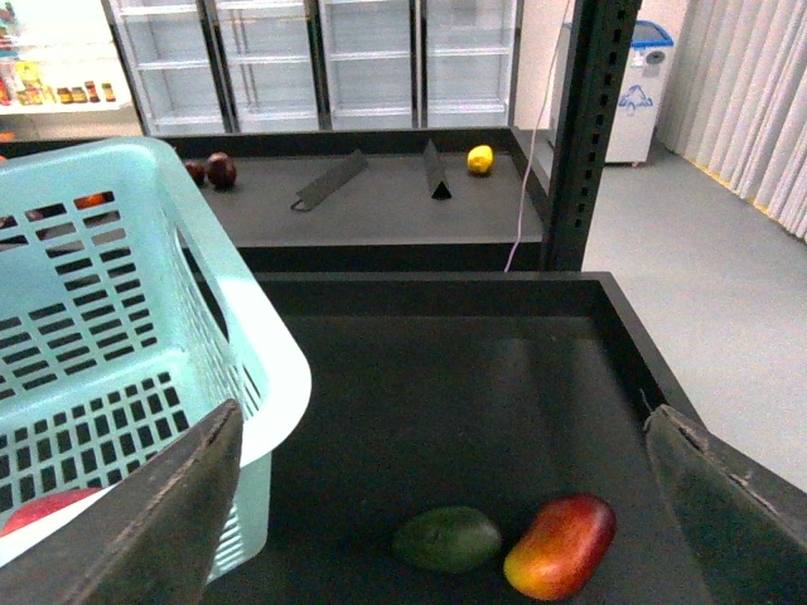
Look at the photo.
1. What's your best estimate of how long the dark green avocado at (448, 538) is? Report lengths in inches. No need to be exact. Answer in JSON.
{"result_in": 4}
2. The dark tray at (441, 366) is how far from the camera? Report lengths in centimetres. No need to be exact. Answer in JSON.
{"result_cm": 72}
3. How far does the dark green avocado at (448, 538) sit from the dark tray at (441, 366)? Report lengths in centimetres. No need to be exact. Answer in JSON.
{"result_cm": 30}
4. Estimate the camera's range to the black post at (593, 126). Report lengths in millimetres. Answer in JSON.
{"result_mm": 677}
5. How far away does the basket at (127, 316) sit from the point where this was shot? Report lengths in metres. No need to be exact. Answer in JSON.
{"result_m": 0.41}
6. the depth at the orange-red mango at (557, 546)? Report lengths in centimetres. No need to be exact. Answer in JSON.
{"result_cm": 43}
